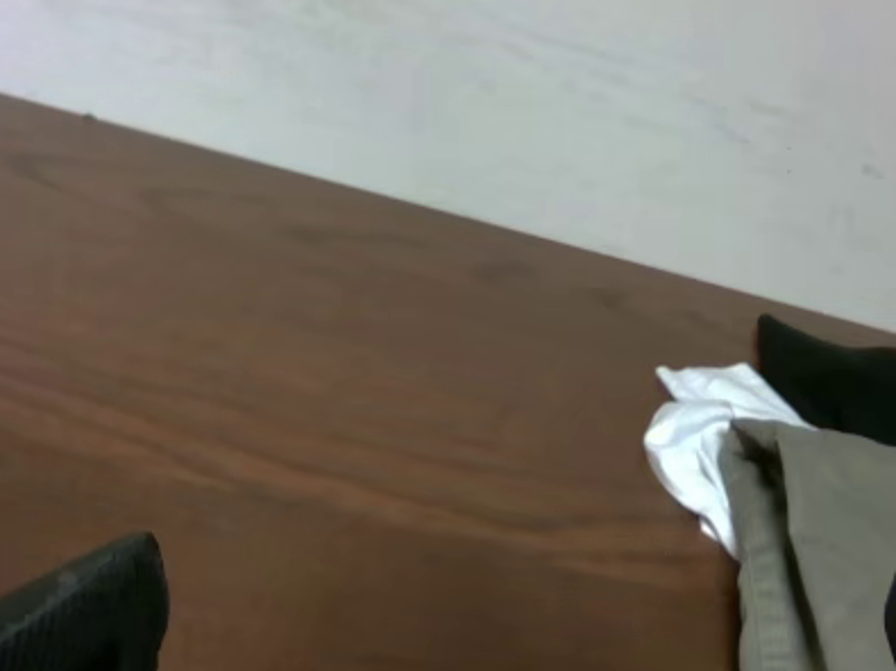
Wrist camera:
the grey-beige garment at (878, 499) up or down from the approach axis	down
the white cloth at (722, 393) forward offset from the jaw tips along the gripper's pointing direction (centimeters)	33.7
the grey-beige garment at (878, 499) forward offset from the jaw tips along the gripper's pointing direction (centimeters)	19.8
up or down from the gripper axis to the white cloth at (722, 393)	down
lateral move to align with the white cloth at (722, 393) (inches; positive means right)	4.8
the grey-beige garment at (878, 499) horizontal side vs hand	right
